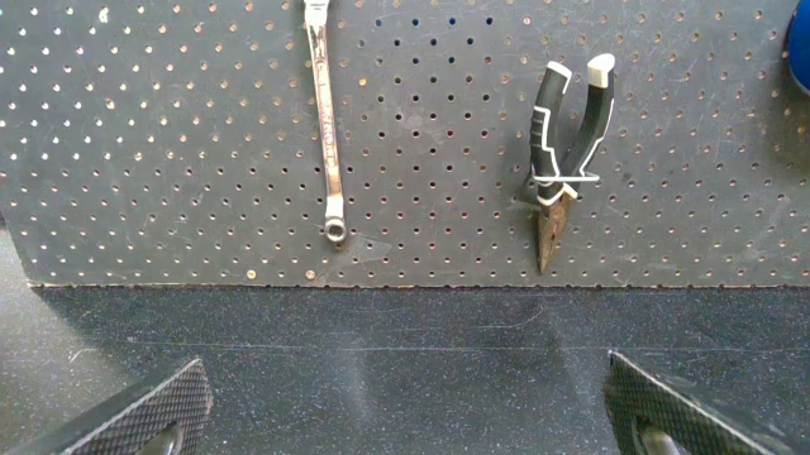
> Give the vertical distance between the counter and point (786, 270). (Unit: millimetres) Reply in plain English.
Point (786, 270) is 20 mm above the counter.
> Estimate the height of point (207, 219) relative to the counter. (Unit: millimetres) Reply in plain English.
Measured up from the counter, point (207, 219) is at 64 mm.
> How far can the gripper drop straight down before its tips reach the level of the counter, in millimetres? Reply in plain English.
The tool tip's height over the counter is 149 mm.
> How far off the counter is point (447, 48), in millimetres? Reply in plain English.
Measured up from the counter, point (447, 48) is at 191 mm.
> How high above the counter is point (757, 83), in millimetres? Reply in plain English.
Measured up from the counter, point (757, 83) is at 164 mm.
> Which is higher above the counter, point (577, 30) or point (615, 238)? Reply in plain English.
The one that's higher is point (577, 30).
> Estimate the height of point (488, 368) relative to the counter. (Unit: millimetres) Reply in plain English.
Relative to the counter, the height of point (488, 368) is 0 mm.
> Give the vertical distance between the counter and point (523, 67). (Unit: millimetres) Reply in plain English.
Measured up from the counter, point (523, 67) is at 177 mm.
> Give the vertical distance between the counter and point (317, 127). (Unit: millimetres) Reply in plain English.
Point (317, 127) is 137 mm above the counter.
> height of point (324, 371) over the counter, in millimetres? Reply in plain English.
Point (324, 371) is 0 mm above the counter.
